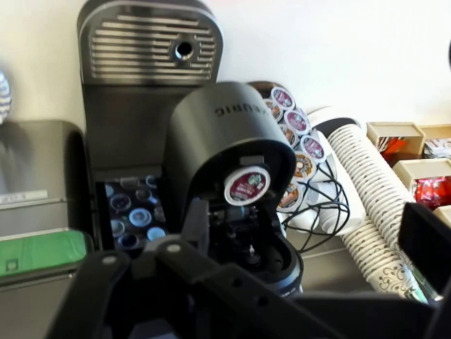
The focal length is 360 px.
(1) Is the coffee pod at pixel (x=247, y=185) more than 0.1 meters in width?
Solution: no
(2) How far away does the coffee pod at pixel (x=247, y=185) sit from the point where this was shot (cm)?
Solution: 36.4 centimeters
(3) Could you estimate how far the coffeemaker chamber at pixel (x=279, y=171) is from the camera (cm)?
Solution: 39.1 centimeters
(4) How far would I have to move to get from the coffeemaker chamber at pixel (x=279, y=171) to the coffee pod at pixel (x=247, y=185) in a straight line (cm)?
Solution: 4.7 centimeters
